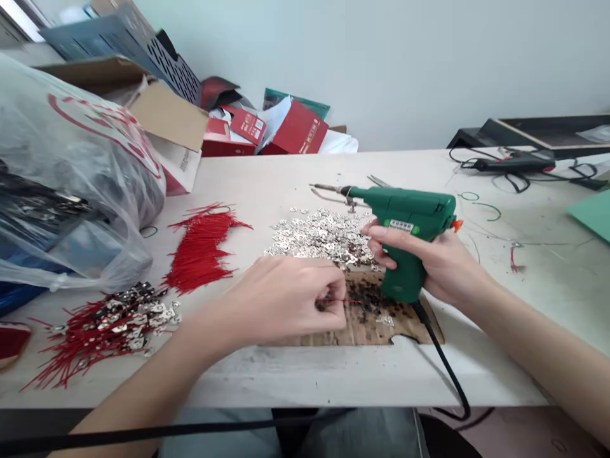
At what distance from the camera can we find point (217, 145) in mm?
775

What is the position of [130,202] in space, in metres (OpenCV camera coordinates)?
(-0.191, -0.038, 0.223)

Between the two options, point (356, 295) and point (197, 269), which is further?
point (197, 269)

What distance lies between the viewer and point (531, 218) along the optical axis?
0.347 meters

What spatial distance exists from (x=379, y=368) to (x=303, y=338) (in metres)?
0.086

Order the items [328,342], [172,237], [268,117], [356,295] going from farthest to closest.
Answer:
[268,117] > [172,237] > [356,295] > [328,342]

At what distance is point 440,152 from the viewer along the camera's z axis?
1.730 ft

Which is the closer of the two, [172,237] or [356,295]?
[356,295]

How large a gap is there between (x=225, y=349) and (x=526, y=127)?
123.9 centimetres

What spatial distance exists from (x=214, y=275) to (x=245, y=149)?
78.4cm

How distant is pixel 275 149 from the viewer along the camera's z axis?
1197 millimetres

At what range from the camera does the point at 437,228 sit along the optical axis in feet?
0.610

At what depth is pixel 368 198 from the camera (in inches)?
9.12

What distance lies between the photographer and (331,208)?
1.252ft

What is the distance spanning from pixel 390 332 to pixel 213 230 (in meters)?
0.305

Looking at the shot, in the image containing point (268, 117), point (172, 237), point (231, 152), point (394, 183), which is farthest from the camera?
point (268, 117)

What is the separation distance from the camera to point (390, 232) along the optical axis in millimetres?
192

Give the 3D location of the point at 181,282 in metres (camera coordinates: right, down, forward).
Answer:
(-0.172, 0.099, 0.282)

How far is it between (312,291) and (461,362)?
0.645ft

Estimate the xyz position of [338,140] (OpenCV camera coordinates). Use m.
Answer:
(0.172, -0.598, 1.046)

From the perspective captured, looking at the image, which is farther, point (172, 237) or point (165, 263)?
point (172, 237)

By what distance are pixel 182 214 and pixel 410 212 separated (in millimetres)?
382

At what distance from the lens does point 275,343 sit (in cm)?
22.3
